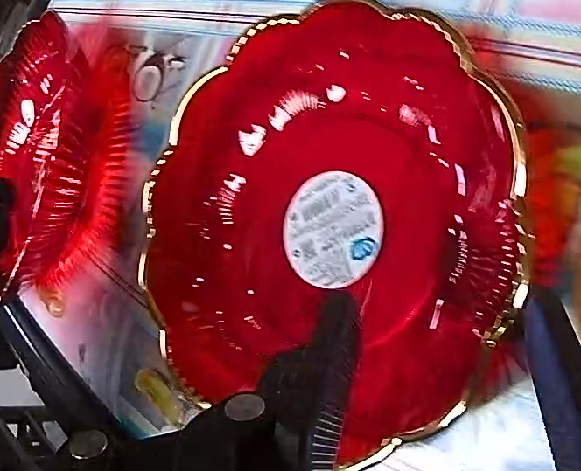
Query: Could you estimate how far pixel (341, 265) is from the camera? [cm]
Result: 19.4 cm
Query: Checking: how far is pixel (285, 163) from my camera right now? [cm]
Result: 21.3 cm
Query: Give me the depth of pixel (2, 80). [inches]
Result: 15.1 in
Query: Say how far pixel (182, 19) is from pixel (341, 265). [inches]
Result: 7.1 in
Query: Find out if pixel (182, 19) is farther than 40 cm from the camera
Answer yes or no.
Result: no
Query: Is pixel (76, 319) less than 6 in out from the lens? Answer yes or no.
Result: no
